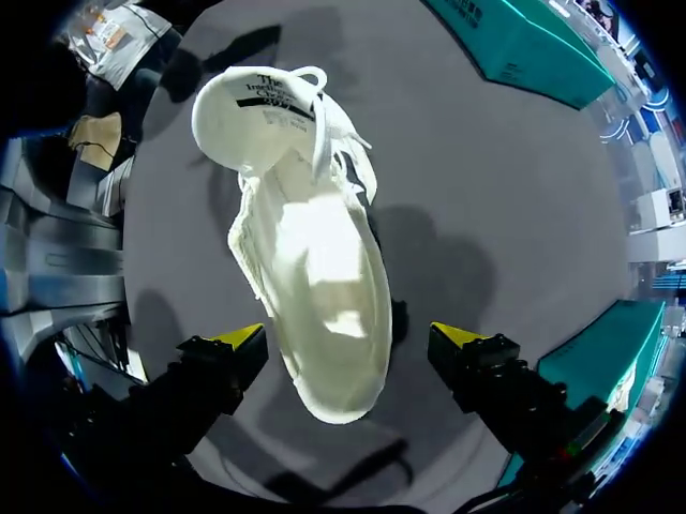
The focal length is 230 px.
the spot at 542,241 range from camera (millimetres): 207
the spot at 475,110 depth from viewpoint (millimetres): 225
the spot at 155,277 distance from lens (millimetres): 230
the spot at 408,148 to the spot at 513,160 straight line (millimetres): 145
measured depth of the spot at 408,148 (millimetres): 225
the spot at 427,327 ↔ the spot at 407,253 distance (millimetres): 78
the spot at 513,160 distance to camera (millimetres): 217
